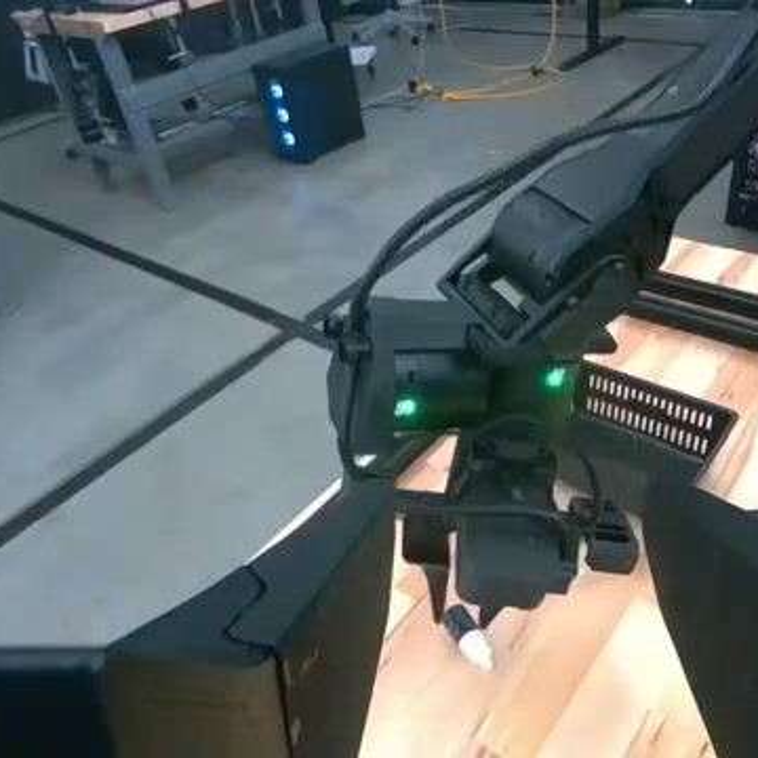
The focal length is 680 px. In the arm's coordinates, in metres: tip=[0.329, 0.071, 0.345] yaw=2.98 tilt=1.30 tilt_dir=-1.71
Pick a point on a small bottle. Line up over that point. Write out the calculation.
Small bottle: at (457, 622)
Spot straight below the gripper: below the picture
Gap right in the picture ≈ -0.046 m
Gap up in the picture ≈ 0.213 m
Picture right, in the arm's axes = (cos(yaw), sin(yaw)) = (cos(2.98), sin(2.98)) = (-0.987, 0.161)
Picture up, in the arm's axes = (-sin(yaw), cos(yaw)) = (-0.161, -0.987)
Move = gap right × picture right + gap up × picture up = -0.046 × (-0.987, 0.161) + 0.213 × (-0.161, -0.987) = (0.011, -0.218) m
Goal = tip + move = (0.329, 0.071) + (0.011, -0.218) = (0.340, -0.147) m
Distance to move = √(0.011² + (-0.218)²) = 0.218 m
Lined up already (within 0.02 m)? 0.218 ≥ 0.02, so no
